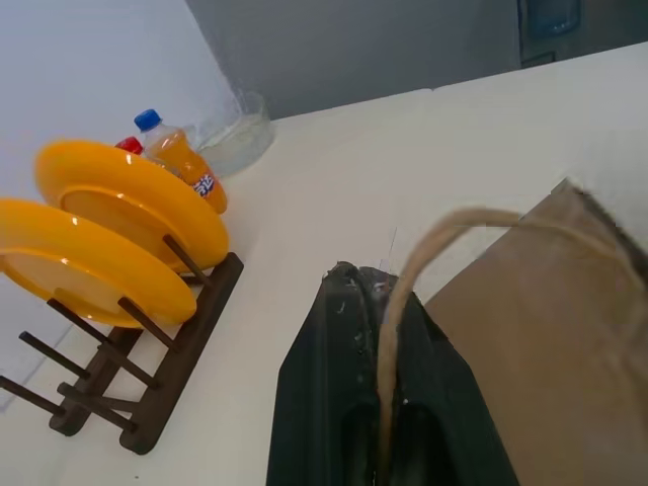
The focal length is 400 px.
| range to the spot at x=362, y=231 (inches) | 16.6 |
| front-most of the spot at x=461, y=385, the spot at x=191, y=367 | spot at x=461, y=385 |
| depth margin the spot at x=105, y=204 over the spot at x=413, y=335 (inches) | 10.9 |
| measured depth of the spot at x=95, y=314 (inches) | 15.4 |
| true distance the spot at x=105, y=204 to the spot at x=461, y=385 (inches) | 14.1 |
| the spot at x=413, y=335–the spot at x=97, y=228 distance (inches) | 10.6 |
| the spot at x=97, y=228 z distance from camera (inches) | 10.8 |
